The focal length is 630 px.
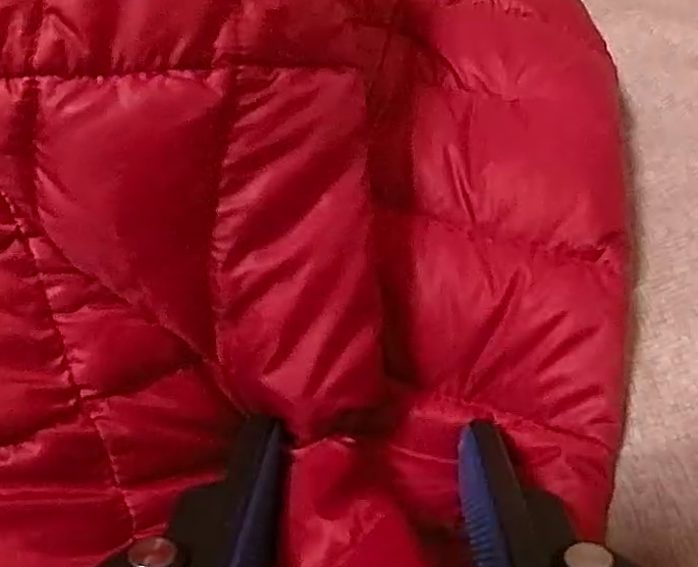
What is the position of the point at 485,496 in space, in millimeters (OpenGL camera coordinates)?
(22, -34, -95)

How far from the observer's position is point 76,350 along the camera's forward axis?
0.10m

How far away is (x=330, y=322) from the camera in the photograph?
110mm

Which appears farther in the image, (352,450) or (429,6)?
(429,6)

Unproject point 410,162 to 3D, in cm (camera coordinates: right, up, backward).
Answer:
(1.4, 2.8, -14.2)

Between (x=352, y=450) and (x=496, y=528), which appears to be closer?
(x=496, y=528)

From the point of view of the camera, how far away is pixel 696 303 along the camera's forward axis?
129mm

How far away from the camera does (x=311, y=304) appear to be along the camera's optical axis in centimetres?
10.9

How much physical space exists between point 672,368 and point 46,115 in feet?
0.43

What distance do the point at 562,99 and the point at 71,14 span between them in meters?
0.12

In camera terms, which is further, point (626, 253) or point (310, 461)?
point (626, 253)

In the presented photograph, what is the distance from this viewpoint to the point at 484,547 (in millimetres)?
89

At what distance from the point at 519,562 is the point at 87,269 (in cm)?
8.3

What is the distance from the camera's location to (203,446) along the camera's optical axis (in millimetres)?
114

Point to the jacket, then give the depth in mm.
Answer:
[98, 187], 95 mm

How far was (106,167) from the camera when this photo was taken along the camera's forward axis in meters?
0.09

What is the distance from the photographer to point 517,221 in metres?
0.13

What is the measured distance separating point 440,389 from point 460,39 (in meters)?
0.09
